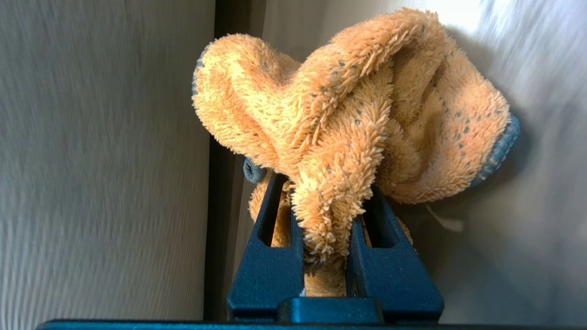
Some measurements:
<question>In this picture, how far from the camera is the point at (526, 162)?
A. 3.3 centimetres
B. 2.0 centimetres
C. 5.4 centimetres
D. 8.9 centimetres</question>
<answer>D. 8.9 centimetres</answer>
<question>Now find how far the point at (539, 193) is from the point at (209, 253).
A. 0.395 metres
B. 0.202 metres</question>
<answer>B. 0.202 metres</answer>
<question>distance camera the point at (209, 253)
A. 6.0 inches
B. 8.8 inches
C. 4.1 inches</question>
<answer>B. 8.8 inches</answer>
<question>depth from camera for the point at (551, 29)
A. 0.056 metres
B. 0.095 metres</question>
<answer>B. 0.095 metres</answer>
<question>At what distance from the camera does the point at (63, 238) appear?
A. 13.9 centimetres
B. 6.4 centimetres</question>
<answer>A. 13.9 centimetres</answer>
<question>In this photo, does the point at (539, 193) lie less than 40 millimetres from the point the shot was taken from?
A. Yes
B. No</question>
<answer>B. No</answer>
